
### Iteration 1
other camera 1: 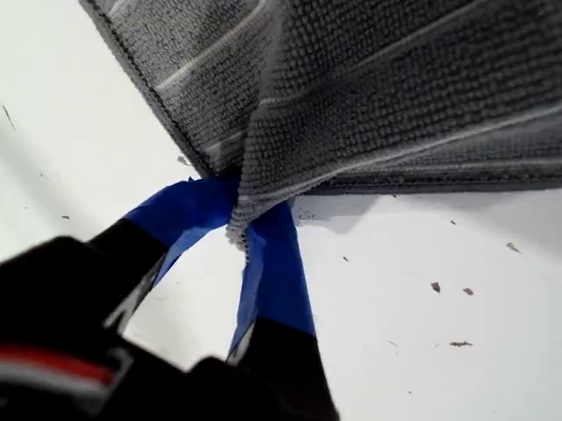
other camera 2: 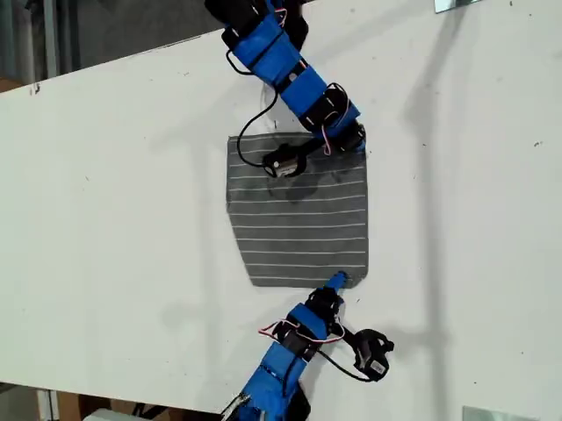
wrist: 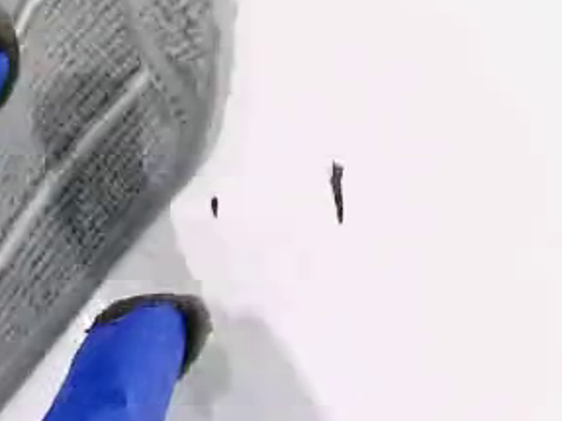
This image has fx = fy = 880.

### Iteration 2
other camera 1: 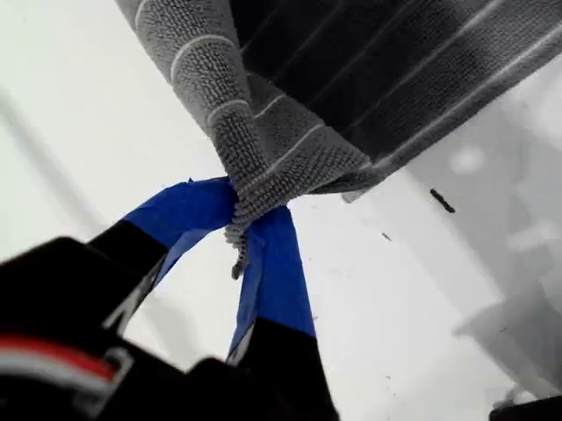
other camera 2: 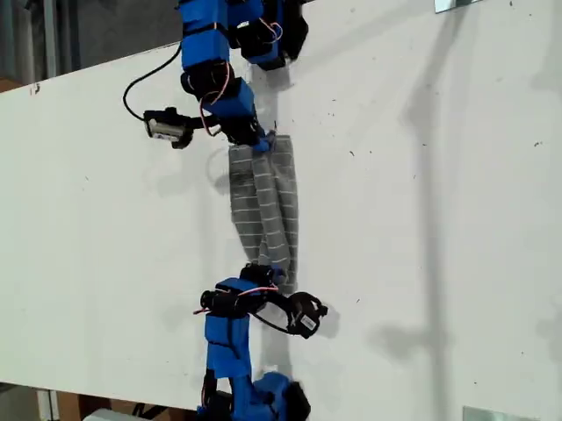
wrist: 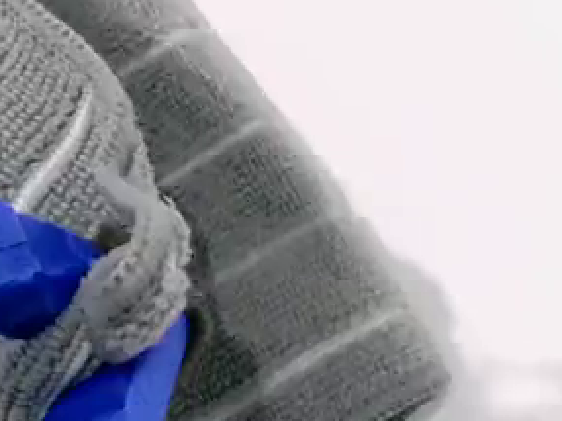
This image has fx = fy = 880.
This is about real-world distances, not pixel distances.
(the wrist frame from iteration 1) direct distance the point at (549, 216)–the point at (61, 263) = 9.1 centimetres.
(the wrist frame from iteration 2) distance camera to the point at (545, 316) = 18.7 centimetres.
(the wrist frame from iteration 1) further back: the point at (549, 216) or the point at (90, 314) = The point at (90, 314).
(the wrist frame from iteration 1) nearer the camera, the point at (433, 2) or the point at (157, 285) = The point at (433, 2).
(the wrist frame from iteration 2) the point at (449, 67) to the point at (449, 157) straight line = 1.9 centimetres.
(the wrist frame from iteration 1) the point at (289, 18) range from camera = 15.0 centimetres.
